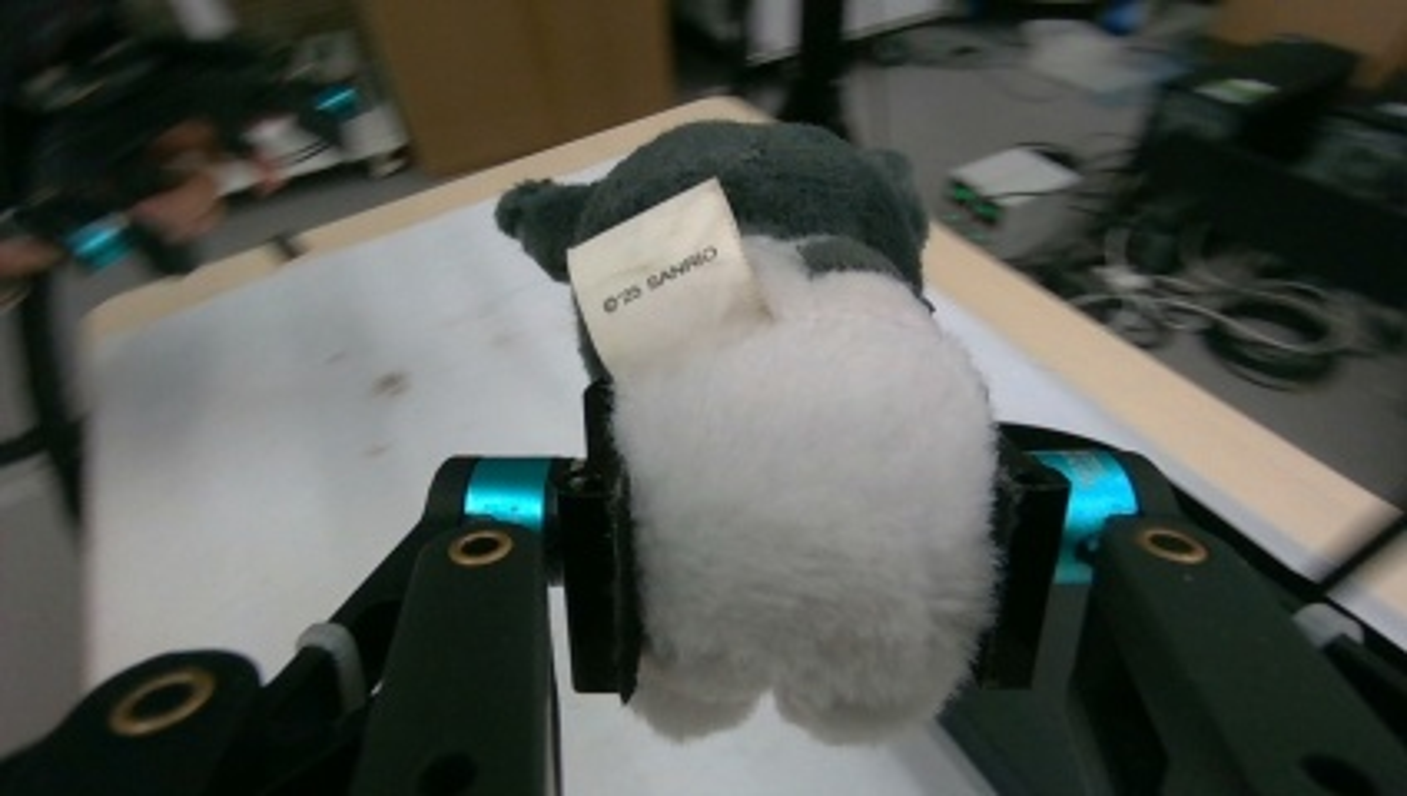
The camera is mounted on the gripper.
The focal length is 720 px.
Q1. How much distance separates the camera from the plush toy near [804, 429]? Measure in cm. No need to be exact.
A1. 7

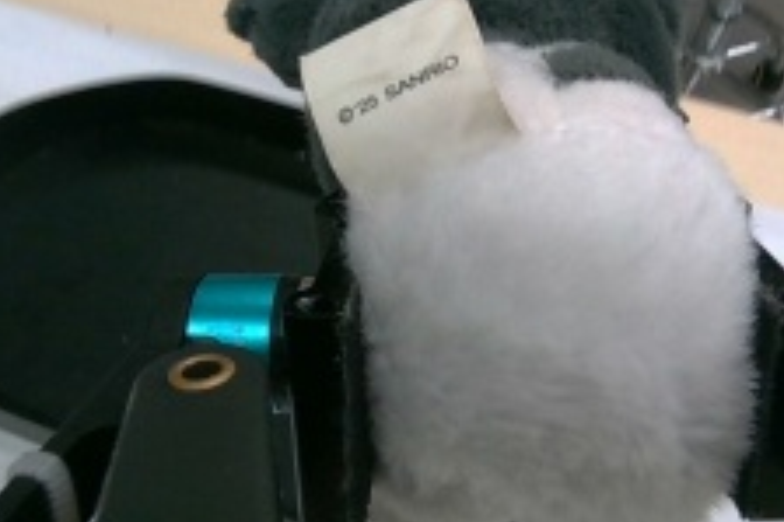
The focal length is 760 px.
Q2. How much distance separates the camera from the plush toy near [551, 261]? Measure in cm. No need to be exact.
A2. 7

